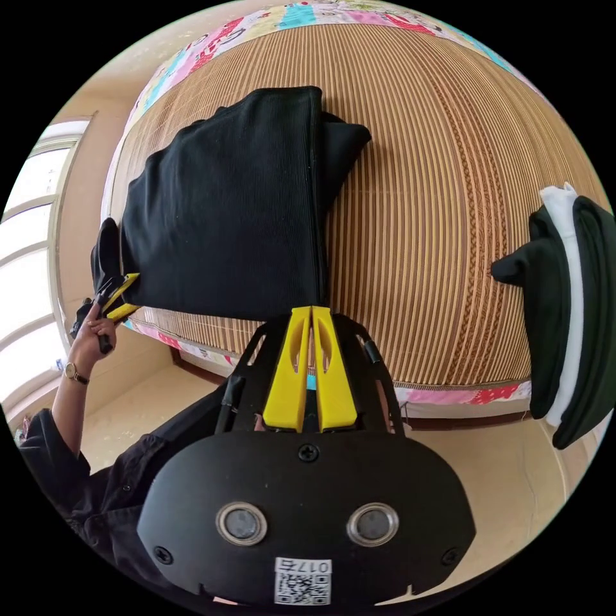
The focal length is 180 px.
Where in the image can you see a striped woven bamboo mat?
[436, 193]

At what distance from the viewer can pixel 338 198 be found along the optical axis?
0.18 metres

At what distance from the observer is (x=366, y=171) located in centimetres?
16.4

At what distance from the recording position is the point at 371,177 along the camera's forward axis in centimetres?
16.2

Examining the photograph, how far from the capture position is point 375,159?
0.16 m

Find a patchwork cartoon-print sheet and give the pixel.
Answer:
(450, 393)

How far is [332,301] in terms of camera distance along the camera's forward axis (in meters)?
0.22
